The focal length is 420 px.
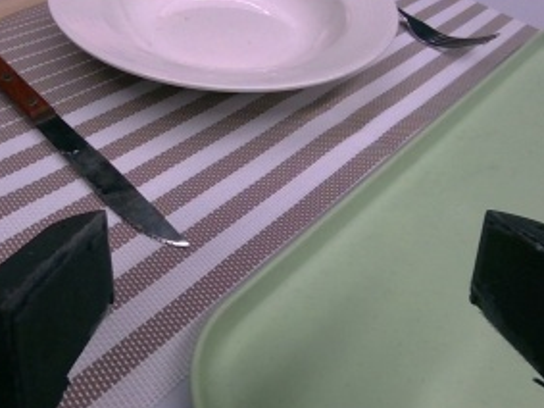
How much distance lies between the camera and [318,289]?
17.0 cm

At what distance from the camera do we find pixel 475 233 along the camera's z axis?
0.649ft

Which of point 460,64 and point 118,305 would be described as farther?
point 460,64

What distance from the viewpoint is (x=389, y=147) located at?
23.3 cm

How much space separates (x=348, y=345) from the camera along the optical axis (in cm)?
15.7

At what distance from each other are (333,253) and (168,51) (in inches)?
6.43

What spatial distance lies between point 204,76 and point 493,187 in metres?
0.16

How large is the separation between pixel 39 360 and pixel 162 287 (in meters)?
0.10

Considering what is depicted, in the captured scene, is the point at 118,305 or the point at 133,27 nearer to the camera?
the point at 118,305

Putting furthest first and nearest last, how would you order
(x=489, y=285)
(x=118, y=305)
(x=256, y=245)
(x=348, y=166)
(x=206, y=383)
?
1. (x=348, y=166)
2. (x=256, y=245)
3. (x=118, y=305)
4. (x=206, y=383)
5. (x=489, y=285)

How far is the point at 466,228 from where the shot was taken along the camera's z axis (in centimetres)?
19.9

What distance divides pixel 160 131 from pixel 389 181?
121 millimetres

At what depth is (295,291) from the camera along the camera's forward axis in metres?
0.17

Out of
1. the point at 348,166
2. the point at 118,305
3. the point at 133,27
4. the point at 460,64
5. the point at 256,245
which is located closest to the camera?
the point at 118,305

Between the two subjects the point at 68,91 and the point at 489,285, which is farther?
the point at 68,91

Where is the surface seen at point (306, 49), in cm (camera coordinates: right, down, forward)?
(2.2, -9.8, 26.4)

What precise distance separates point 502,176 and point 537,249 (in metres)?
0.17

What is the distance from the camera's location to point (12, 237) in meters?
0.17

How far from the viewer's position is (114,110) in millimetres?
226

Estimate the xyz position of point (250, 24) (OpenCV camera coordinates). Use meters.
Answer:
(-0.015, -0.123, 0.284)

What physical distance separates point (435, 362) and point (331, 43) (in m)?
0.19

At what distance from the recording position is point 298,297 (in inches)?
6.55

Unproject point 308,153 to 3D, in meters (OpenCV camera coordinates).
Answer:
(0.019, -0.027, 0.222)
